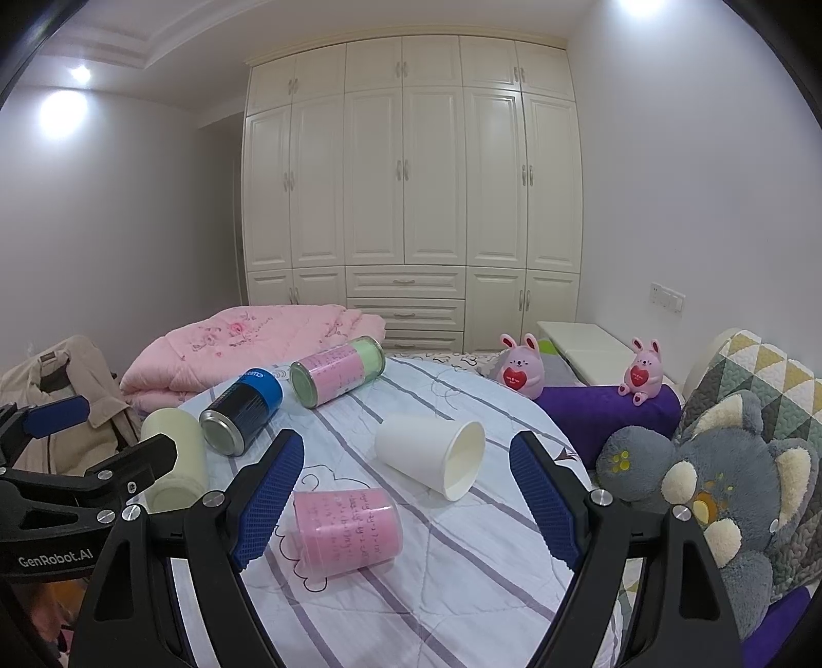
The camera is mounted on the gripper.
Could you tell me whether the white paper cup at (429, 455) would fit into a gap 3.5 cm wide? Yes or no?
No.
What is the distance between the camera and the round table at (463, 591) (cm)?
17.2 cm.
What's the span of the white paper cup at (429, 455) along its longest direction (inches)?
4.1 in.
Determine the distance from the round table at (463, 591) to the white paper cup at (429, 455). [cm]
11.5 cm.
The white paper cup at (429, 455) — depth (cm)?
25.0 cm.
